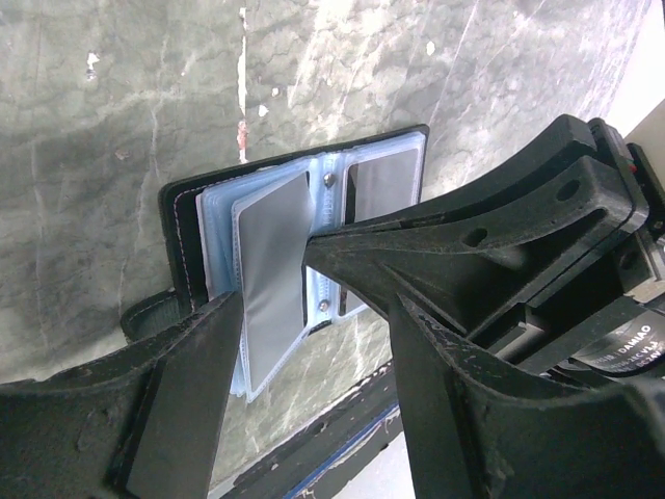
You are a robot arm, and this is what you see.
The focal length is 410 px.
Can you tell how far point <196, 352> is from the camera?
104 mm
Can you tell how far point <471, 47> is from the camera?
240 mm
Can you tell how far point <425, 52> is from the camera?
210 mm
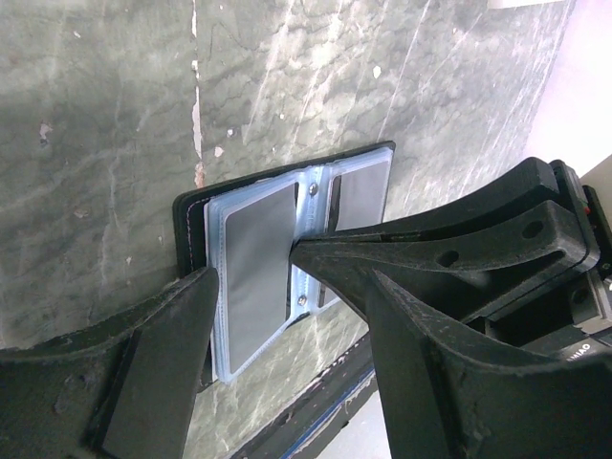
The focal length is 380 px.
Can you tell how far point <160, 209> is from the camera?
136 mm
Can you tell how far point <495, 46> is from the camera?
331 mm
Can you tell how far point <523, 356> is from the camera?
66 mm
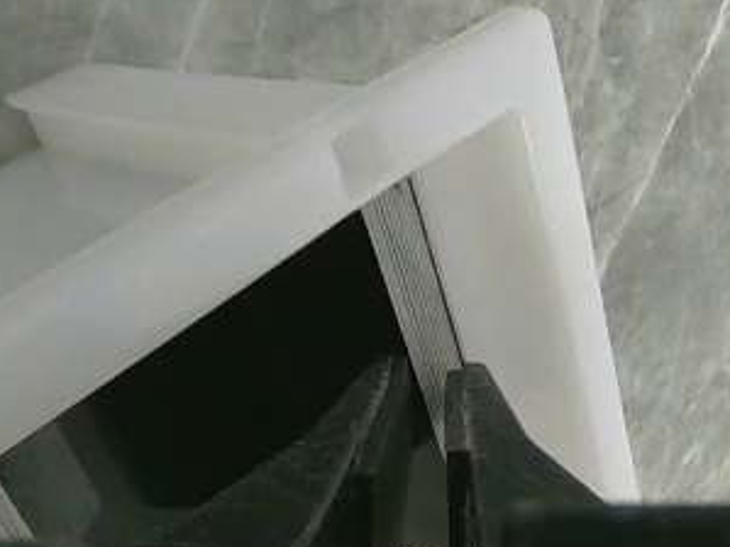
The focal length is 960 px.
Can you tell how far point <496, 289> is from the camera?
143 mm
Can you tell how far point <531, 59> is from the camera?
124 mm
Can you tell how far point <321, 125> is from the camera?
108 mm
